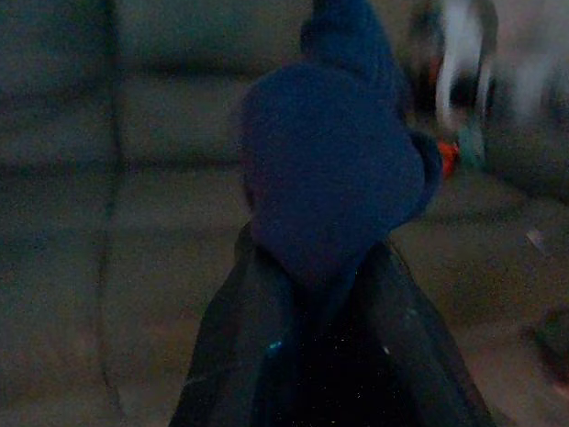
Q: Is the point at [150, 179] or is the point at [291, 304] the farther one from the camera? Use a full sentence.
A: Of the point at [150, 179] and the point at [291, 304], the more distant from the viewpoint is the point at [150, 179].
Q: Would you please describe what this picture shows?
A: A dim, blurry view shows a bunched dark blue fabric item at the dark jaws of a gripper, with what looks like a greyish-brown couch behind it and some blurred items at the upper right.
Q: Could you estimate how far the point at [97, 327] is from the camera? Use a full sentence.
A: The point at [97, 327] sits 20.5 in from the camera.
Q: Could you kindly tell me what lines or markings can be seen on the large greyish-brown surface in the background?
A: It has dark seam-like lines running across it and down its left side.
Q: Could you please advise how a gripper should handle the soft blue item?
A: Pinch a fold of the fabric gently and lift it slowly so it doesn't slip or snag.
